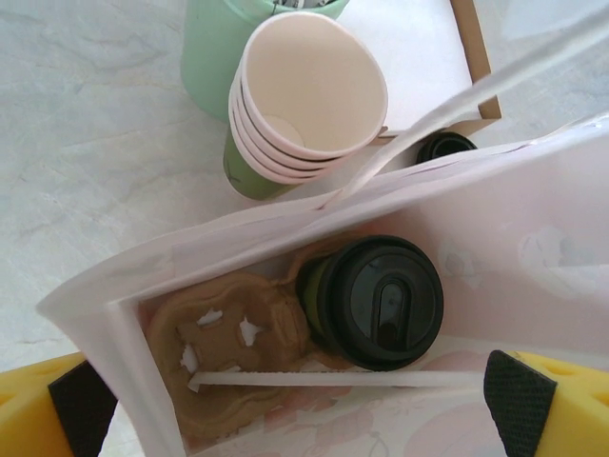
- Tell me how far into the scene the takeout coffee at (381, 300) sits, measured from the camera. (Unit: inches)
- It's 9.1 inches away.
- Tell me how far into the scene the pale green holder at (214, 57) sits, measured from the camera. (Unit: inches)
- It's 10.8 inches away.
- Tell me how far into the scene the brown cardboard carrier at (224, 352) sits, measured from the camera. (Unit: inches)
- It's 11.1 inches away.
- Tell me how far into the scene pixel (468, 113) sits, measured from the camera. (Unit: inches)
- It's 15.8 inches away.
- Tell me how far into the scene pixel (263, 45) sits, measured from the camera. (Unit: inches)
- It's 8.3 inches away.
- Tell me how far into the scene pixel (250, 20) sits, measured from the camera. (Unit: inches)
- It's 8.8 inches away.
